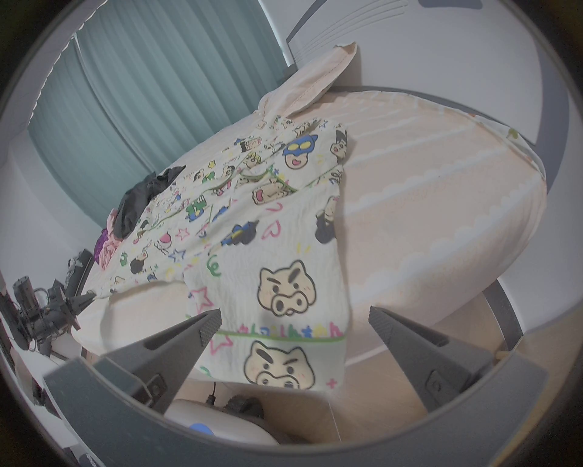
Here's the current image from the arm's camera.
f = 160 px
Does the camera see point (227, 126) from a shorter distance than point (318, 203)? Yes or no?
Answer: No.
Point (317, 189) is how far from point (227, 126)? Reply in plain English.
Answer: My estimate is 127.4 cm.
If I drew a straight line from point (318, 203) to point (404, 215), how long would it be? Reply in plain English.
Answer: Roughly 8.2 cm in a straight line.
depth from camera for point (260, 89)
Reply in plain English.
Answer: The camera is 115.7 cm from point (260, 89).
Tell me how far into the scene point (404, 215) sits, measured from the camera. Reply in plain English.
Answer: Around 12.4 cm.
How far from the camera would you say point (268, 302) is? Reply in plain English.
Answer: It's about 11.8 cm away.
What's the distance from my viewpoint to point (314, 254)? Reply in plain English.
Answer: That's 12.5 cm.
